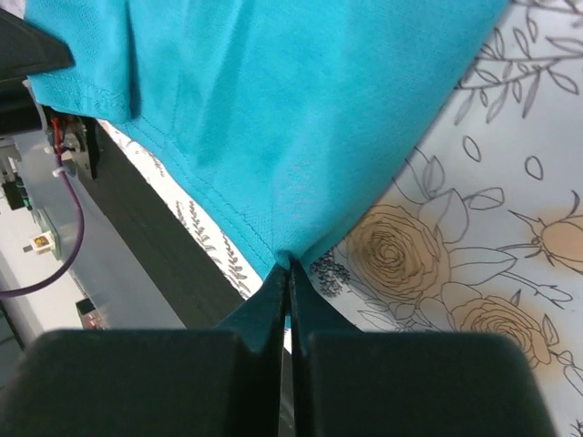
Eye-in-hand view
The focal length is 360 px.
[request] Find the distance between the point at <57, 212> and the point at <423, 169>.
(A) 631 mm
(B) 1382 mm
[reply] A
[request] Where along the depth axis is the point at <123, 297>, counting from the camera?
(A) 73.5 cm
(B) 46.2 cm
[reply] B
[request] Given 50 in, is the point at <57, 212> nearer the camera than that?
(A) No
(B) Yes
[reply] B
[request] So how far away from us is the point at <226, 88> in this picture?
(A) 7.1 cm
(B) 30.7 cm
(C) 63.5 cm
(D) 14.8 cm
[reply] D
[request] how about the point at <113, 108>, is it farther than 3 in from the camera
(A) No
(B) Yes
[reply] B
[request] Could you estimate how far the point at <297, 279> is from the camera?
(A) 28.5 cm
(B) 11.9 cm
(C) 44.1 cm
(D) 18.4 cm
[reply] B
